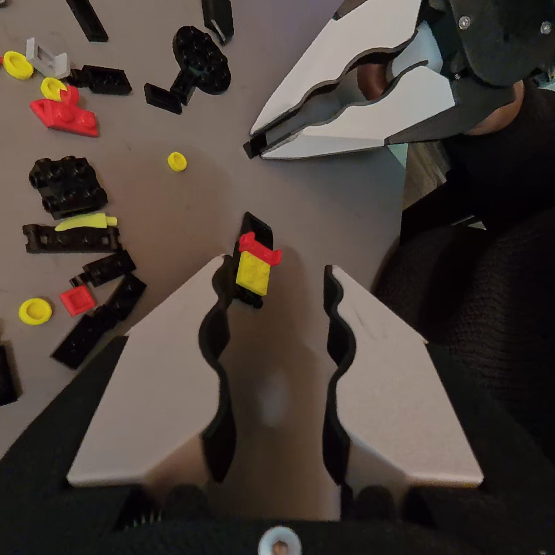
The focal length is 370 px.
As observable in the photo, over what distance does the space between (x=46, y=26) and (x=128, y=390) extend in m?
0.138

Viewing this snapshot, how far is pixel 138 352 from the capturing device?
8.9cm

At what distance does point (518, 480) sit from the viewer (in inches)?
2.34

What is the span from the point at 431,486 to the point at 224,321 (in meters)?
0.066

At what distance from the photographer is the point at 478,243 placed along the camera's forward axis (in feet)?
0.927

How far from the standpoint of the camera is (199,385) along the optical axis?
0.260 ft

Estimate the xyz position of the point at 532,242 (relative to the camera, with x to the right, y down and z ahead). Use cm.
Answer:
(16.4, -2.0, 23.4)

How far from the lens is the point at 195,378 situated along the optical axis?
0.267 feet

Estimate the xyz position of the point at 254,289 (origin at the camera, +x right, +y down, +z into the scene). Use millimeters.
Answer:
(-10, 7, 166)

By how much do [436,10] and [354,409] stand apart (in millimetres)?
200

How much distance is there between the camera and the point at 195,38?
0.622ft

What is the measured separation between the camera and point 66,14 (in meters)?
0.146

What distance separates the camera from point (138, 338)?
9.3 cm

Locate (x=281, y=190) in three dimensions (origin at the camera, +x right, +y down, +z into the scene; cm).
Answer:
(0.3, -4.8, 21.5)

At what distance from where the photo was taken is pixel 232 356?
160 millimetres
